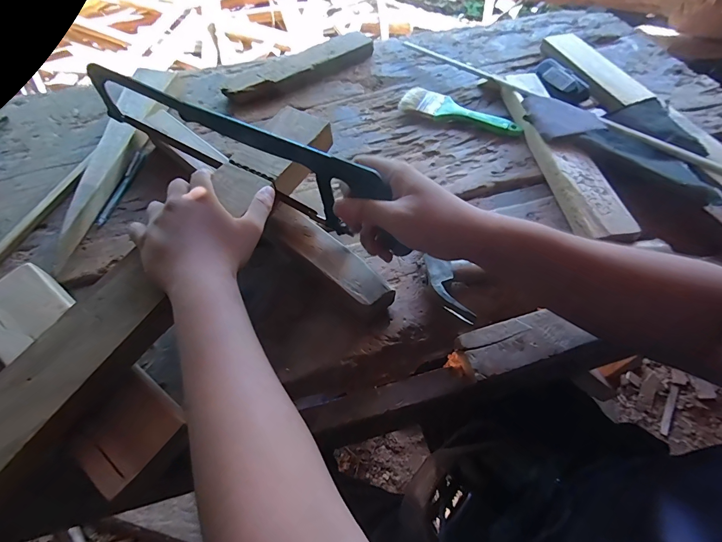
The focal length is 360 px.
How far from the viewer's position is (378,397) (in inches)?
14.71

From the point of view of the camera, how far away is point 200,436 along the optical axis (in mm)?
221

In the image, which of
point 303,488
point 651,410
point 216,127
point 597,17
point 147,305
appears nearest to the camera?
point 303,488

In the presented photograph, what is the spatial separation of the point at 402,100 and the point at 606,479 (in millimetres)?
568

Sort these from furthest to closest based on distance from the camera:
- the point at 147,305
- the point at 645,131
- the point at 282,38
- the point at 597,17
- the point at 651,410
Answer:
the point at 282,38 > the point at 651,410 > the point at 597,17 > the point at 645,131 > the point at 147,305

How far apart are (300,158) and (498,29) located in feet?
2.129

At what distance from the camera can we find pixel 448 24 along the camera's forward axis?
212.3 centimetres

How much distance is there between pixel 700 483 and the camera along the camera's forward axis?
23.0 centimetres

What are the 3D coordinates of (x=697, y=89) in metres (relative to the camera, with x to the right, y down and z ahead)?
(0.569, -0.306, 0.608)

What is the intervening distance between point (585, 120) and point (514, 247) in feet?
1.098

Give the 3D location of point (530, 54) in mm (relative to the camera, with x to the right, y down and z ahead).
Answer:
(322, -410, 682)

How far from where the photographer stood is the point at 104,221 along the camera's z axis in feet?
1.585

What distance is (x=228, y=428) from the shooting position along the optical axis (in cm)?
21.5

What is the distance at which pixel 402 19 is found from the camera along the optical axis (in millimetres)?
2058

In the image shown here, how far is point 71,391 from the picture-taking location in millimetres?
289

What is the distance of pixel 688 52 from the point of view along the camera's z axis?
45.97 inches

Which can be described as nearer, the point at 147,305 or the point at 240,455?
the point at 240,455

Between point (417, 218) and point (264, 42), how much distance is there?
5.121 feet

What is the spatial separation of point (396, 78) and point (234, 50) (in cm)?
113.7

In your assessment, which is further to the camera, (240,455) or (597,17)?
(597,17)

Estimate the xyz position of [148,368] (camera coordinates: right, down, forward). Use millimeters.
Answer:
(-223, 102, 377)

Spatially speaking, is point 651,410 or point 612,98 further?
point 651,410
